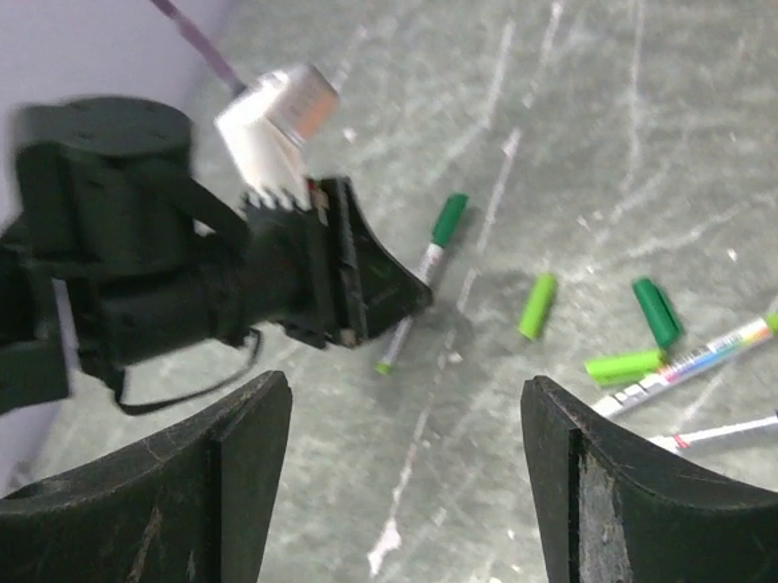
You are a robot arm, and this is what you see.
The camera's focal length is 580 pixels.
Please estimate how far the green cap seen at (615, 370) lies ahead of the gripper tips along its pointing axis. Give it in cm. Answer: ~10.3 cm
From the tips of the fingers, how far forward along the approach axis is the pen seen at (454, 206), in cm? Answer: ~25.5 cm
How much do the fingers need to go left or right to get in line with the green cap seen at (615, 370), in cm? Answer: 10.9 cm to the right
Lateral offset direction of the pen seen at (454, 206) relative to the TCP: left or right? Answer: Right
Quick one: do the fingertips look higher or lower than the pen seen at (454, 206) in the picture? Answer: Lower
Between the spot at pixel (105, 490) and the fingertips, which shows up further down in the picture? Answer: The spot at pixel (105, 490)
